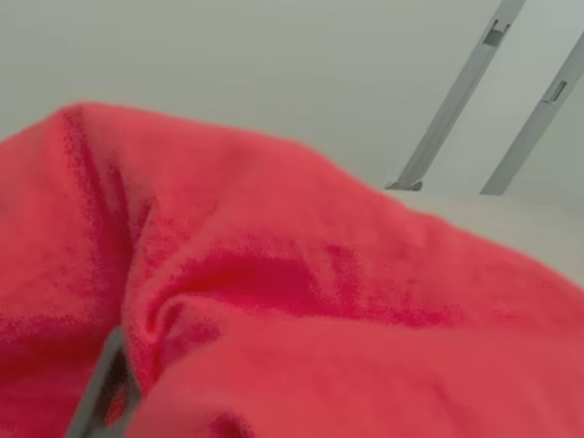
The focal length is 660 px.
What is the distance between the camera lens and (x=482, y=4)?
3.547 ft

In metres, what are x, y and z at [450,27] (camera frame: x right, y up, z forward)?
(0.223, 0.275, 1.057)

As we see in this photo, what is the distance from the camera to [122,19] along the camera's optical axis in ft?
2.11

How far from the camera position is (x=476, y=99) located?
1192mm

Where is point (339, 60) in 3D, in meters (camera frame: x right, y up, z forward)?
(0.056, 0.203, 0.913)

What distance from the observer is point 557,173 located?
1.12 m

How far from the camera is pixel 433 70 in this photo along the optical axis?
42.95 inches

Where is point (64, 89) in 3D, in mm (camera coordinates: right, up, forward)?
(-222, 128, 632)

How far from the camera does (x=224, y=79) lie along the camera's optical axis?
0.78 m

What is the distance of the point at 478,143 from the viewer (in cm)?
119.8

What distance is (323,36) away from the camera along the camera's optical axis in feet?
2.84

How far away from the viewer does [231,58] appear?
2.540ft
